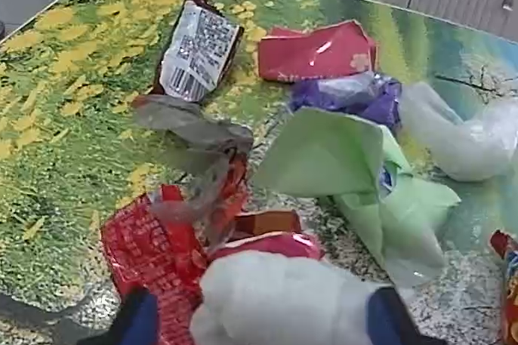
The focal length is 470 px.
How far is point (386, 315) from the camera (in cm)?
10.0
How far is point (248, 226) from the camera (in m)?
0.166
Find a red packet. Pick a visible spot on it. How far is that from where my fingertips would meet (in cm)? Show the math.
Where the fingertips would meet: at (263, 295), depth ≈ 13.1 cm
Red packet: at (327, 52), depth ≈ 27.1 cm
Ahead = object depth - fingertip depth = 27.1 - 13.1 = 14.0 cm
Right of the fingertips ≈ 3.8 cm
Down from the fingertips ≈ -10.8 cm
Distance = √(ahead² + right² + down²) = √(14.0² + 3.8² + (-10.8)²) = 18.1 cm
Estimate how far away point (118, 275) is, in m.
0.163
